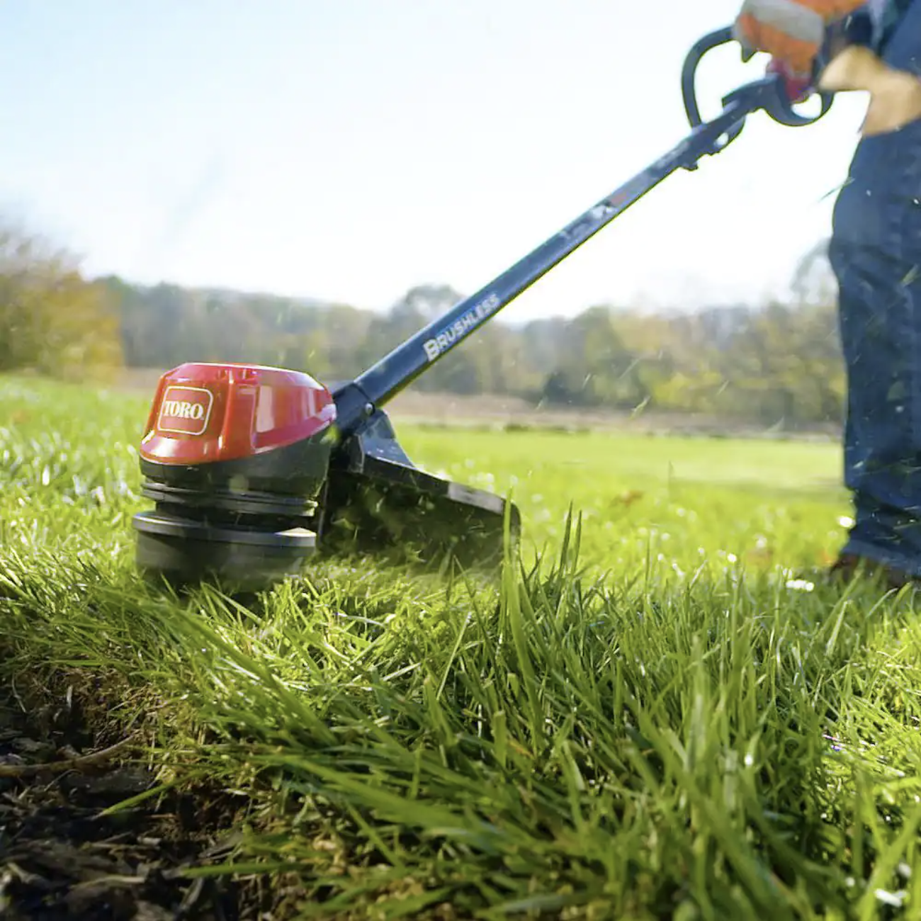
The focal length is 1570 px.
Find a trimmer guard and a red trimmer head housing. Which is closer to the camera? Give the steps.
Trimmer guard: at (407, 506), depth ≈ 149.9 cm
Red trimmer head housing: at (232, 470), depth ≈ 134.2 cm
Compare the depths: 134.2 < 149.9
Closer to the camera: red trimmer head housing
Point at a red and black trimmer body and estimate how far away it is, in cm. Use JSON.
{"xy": [343, 443], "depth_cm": 146.1}
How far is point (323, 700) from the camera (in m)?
1.200
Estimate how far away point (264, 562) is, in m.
1.355
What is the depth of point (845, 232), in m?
1.751
